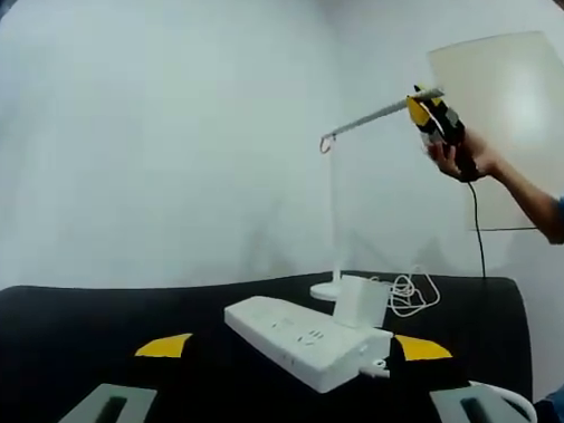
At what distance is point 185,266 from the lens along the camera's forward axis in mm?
592

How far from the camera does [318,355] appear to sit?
16.6 centimetres

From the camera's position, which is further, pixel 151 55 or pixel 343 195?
pixel 343 195

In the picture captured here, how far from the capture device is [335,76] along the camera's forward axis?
1.136 metres

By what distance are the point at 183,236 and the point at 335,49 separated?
1.292m

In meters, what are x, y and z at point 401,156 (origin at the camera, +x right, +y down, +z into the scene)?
(0.463, -0.222, 0.823)

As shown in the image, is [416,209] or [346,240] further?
[346,240]

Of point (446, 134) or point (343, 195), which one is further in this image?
point (343, 195)

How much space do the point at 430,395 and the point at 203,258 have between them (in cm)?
64.1

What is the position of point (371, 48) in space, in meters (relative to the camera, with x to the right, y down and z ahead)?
(0.440, -0.852, 0.937)

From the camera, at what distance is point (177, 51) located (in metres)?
0.607

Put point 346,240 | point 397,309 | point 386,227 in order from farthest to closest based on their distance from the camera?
point 346,240 → point 386,227 → point 397,309

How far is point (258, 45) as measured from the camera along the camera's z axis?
0.828 meters

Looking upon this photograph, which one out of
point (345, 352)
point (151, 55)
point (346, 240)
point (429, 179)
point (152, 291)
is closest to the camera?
point (345, 352)

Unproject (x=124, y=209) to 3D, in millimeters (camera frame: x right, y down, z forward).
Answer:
(-400, -13, 503)

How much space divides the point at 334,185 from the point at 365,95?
2.201 ft

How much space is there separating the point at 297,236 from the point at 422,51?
0.986 metres

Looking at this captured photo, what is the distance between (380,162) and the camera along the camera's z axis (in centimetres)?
89.6

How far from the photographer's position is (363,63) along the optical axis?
3.209 feet

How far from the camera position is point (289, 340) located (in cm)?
19.8

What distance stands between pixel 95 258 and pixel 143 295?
0.167m

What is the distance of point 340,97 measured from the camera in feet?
3.599

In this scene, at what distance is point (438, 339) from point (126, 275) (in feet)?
2.124
